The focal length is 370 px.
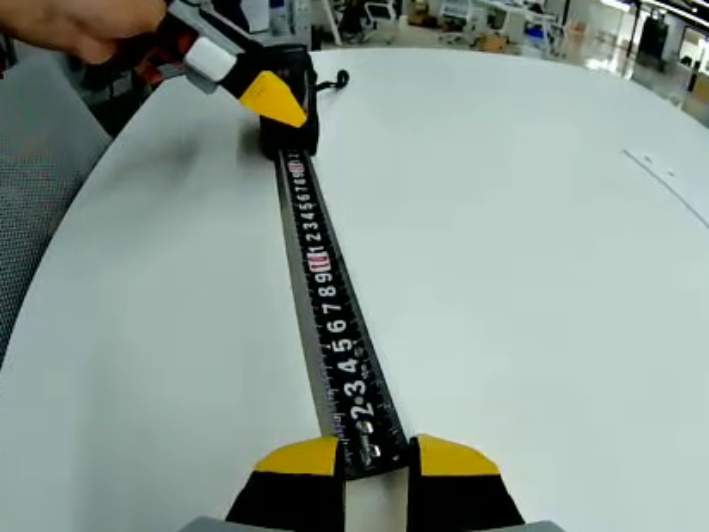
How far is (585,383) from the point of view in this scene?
13.9cm

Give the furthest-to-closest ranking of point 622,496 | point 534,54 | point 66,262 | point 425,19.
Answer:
point 425,19
point 534,54
point 66,262
point 622,496

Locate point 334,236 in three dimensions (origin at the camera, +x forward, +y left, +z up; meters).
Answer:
(0.202, 0.011, 0.016)

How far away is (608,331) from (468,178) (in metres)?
0.149

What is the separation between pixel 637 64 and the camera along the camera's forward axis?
3.337m

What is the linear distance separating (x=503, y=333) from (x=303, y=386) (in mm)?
95

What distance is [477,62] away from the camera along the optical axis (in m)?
0.533

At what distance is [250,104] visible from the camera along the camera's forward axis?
235 mm

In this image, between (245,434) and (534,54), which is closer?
(245,434)

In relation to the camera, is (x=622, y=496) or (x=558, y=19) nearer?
(x=622, y=496)

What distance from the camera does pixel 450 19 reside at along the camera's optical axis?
399.6cm

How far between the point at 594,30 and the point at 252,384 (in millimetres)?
5978

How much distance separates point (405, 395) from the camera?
14.4 cm

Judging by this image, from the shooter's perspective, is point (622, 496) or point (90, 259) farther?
point (90, 259)

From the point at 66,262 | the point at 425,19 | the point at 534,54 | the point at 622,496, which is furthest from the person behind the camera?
the point at 425,19

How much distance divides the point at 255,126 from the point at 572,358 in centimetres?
33.8

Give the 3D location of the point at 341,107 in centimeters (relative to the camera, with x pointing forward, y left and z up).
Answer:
(36.6, 1.6, 17.0)

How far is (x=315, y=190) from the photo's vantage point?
23.6cm

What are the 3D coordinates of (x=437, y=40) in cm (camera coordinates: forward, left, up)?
(384.6, -100.3, 282.5)

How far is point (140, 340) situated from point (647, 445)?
253mm

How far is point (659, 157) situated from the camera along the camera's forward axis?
1.001ft

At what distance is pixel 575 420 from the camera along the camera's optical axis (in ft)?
0.417

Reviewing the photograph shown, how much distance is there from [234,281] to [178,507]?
4.70 inches
